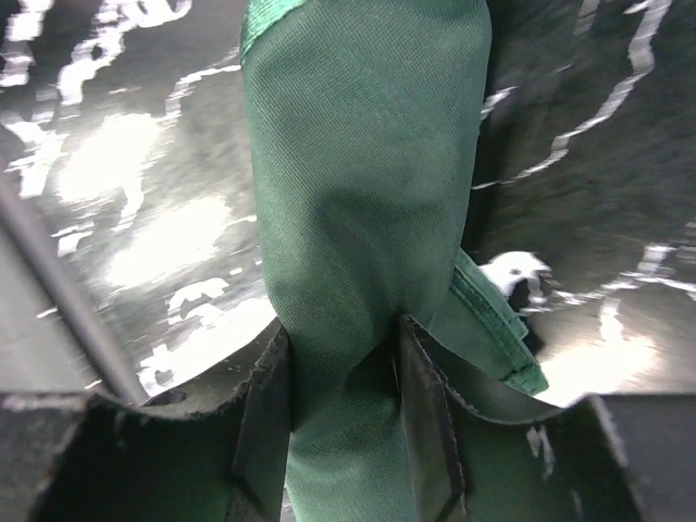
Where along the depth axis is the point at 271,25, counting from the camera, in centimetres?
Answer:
9.4 cm
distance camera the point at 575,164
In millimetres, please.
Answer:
118 mm
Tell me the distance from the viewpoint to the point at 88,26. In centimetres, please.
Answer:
17.1 cm
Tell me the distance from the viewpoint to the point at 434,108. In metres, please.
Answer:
0.104 m
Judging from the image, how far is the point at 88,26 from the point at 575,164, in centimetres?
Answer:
19.1 cm
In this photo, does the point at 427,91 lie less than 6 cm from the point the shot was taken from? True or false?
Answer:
False
